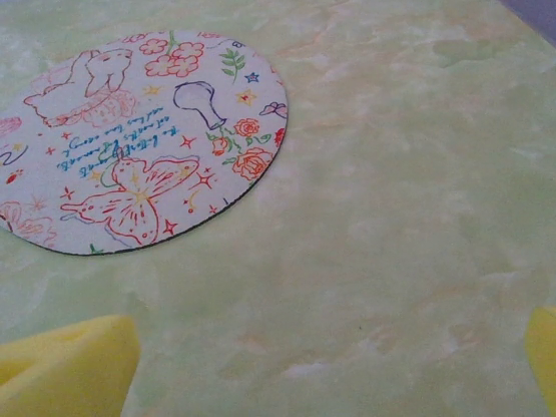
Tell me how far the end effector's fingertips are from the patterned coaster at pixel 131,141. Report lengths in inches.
about 6.9 in

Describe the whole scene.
A round, flat white coaster or mat with colourful line drawings of flowers, stars and a butterfly lies at the upper left on a pale green marbled surface. Yellow gripper fingers show at the lower left and right edges. The rest of the surface is mostly bare.

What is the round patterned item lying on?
A pale green marbled surface

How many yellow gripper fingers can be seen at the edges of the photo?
Two yellow gripper fingers can be seen.

